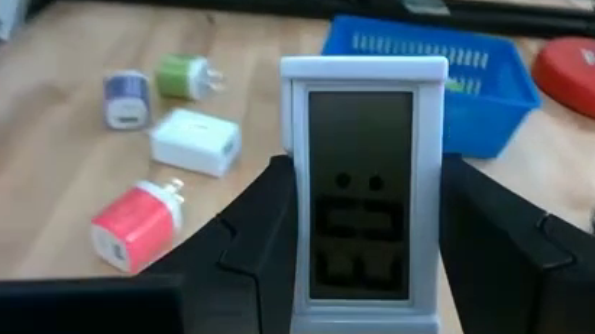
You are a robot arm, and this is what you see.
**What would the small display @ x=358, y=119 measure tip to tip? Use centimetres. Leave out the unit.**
4.8

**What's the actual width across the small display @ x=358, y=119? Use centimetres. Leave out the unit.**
2.2

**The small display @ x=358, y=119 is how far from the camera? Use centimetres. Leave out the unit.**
10.4

